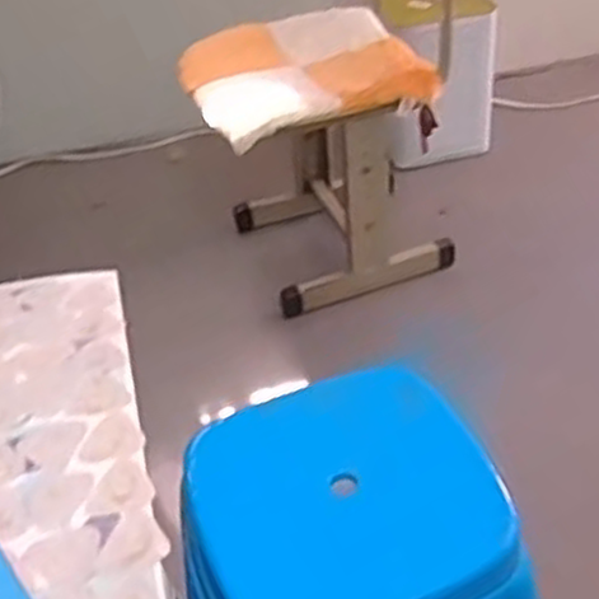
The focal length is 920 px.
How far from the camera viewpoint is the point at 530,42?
229.4 centimetres

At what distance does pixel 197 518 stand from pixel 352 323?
40.15 inches

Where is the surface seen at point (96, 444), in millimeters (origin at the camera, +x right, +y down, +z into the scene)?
(-190, 135, 883)

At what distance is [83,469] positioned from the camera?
34.12 inches

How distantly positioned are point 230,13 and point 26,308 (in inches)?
56.34

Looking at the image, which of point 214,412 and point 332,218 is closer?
point 214,412

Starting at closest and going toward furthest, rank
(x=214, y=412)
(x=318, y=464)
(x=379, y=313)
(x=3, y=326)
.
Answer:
(x=318, y=464) → (x=3, y=326) → (x=214, y=412) → (x=379, y=313)

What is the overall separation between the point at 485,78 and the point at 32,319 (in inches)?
51.37

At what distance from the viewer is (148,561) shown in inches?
31.00

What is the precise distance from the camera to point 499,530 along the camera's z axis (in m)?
0.82

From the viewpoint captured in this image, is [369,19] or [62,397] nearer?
[62,397]

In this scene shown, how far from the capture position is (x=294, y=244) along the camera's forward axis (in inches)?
76.86

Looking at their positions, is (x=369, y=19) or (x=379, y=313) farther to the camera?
(x=379, y=313)

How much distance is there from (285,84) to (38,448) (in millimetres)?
792

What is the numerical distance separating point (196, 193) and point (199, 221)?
0.227 feet

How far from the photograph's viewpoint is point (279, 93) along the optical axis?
145.4 centimetres

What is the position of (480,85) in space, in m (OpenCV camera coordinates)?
(0.403, -0.477, 2.016)

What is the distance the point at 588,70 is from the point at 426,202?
617 mm

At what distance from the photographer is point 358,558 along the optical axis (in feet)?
2.73

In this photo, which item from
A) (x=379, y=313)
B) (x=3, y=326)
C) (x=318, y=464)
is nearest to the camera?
(x=318, y=464)

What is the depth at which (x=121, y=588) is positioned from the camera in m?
0.77

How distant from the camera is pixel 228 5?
7.462 ft

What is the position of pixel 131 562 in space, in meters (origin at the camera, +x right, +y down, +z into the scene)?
(-0.138, 0.217, 0.786)
